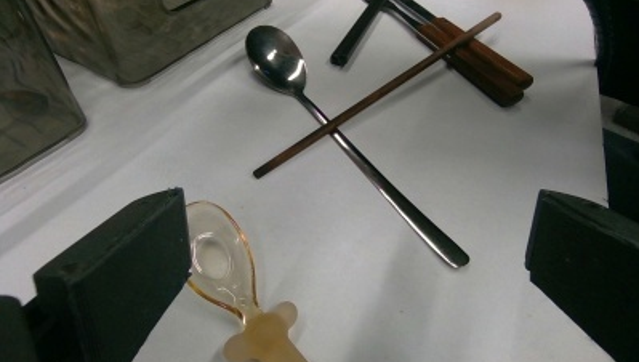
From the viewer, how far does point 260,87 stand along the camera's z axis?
0.215m

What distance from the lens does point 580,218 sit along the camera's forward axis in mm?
64

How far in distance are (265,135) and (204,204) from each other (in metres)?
0.054

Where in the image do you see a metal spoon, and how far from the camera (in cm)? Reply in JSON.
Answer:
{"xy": [340, 138], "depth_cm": 19.3}

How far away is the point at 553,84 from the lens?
256 mm

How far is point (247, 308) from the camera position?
128 mm

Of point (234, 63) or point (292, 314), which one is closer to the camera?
point (292, 314)

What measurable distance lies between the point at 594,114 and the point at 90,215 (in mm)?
309

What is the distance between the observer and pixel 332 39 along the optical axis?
261 mm

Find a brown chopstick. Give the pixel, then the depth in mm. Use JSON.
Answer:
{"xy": [380, 93], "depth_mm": 219}

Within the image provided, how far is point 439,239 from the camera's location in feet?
0.517

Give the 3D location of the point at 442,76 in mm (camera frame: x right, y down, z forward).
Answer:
(88, -75, 245)

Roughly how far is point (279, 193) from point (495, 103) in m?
0.164

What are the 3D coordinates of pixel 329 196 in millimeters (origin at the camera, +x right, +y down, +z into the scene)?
(5, 7, 169)

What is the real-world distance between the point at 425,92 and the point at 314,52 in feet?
0.270

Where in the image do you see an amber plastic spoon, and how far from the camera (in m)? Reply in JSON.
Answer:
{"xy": [229, 281], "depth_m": 0.136}

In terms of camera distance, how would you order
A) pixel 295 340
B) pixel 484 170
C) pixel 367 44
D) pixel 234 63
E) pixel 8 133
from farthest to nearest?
pixel 367 44 > pixel 234 63 > pixel 484 170 > pixel 8 133 > pixel 295 340

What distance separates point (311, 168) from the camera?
0.585 feet

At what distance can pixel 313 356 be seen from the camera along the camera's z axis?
0.124 m

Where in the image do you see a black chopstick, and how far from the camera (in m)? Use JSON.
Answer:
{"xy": [364, 24], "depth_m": 0.269}

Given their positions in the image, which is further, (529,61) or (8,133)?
(529,61)
